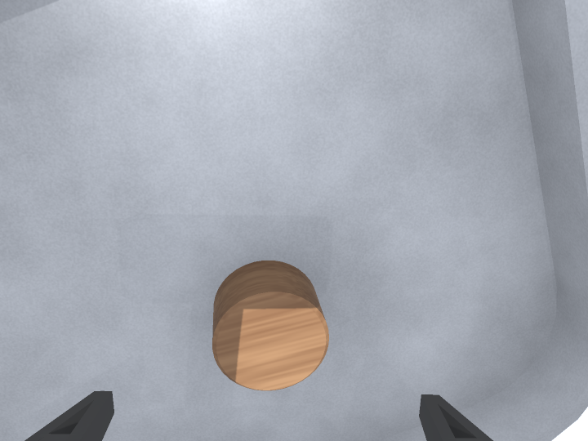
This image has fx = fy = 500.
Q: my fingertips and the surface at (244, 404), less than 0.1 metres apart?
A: Yes.
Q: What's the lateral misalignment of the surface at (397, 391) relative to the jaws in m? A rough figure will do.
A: Right 0.05 metres.
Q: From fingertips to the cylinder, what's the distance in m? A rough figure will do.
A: 0.03 metres.
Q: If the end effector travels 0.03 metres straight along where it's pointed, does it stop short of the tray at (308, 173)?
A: Yes.
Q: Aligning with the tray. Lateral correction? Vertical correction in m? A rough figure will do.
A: Right 0.01 metres, then up 0.05 metres.
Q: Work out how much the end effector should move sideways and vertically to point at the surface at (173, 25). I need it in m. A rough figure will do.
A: Left 0.03 metres, then up 0.09 metres.
